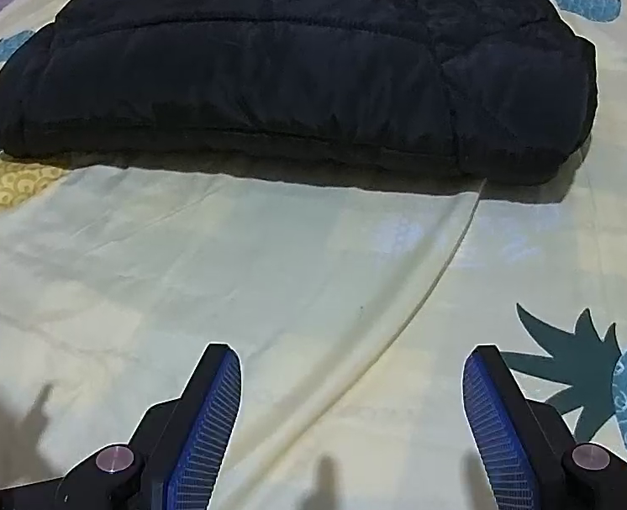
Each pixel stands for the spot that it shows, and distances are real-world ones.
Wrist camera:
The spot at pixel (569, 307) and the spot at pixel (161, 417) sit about 9.8 inches from each other.
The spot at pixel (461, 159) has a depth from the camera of 12.7 inches.
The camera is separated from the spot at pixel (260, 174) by 14.9 inches.
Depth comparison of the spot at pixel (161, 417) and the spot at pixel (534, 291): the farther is the spot at pixel (534, 291).
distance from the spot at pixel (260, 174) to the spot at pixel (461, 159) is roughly 5.7 inches
